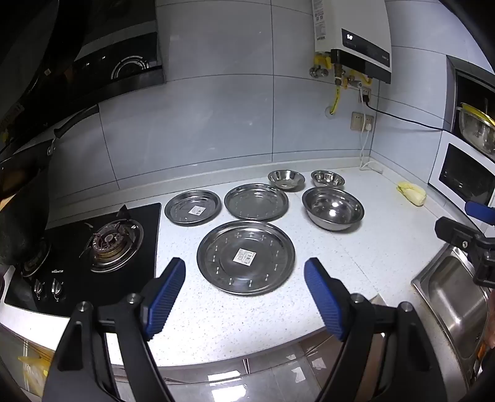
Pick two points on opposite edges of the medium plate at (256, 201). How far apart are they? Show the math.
Actual size ≈ 19.4 cm
Opposite edges: (224, 198), (288, 205)
Size in pixels = sqrt((288 - 224)^2 + (205 - 198)^2) = 64 px
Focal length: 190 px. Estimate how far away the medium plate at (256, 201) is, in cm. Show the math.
Depth = focal length * actual size / size in pixels = 190 * 19.4 / 64 = 57.6 cm
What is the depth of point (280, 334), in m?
0.262
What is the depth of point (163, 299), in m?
0.077
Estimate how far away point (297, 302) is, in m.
0.310
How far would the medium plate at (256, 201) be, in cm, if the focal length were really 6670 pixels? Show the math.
Depth = focal length * actual size / size in pixels = 6670 * 19.4 / 64 = 2021.8 cm
